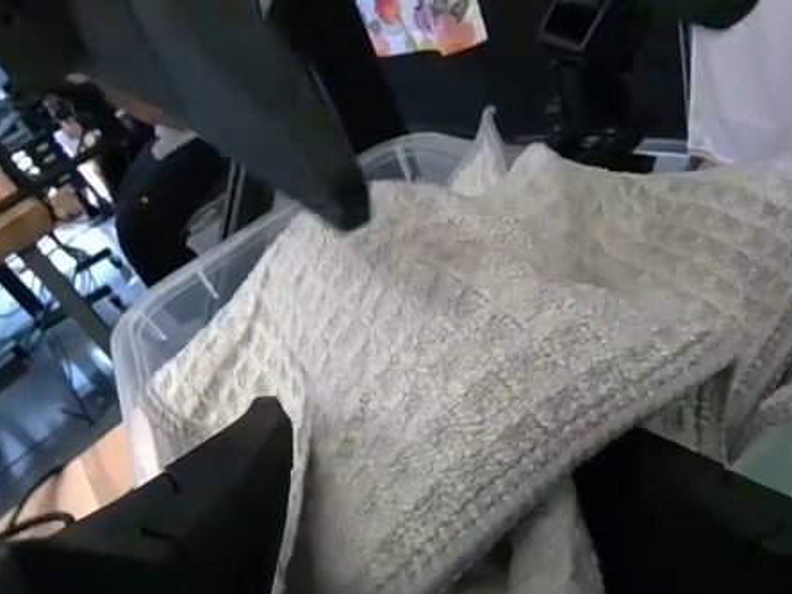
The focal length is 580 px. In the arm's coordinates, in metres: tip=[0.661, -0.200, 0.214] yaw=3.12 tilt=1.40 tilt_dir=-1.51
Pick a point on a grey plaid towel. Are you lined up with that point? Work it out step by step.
Grey plaid towel: pixel (507, 357)
Where the gripper would land if it went straight down: (420, 427)
Gap right in the image ≈ 0.020 m
Gap up in the image ≈ -0.008 m, ignoring height (the point only appears above the landing spot because of the viewpoint)
Image right, in the arm's axes = (cos(yaw), sin(yaw)) = (cos(3.12), sin(3.12)) = (-1.000, 0.022)
Image up, in the arm's axes = (-sin(yaw), cos(yaw)) = (-0.022, -1.000)
Move = gap right × image right + gap up × image up = 0.020 × (-1.000, 0.022) + (-0.008) × (-0.022, -1.000) = (-0.020, 0.008) m
Goal = tip + move = (0.661, -0.200) + (-0.020, 0.008) = (0.641, -0.192) m
Length of the move = √((-0.020)² + 0.008²) = 0.022 m
Lined up (within 0.02 m)? 0.022 ≥ 0.02, so no
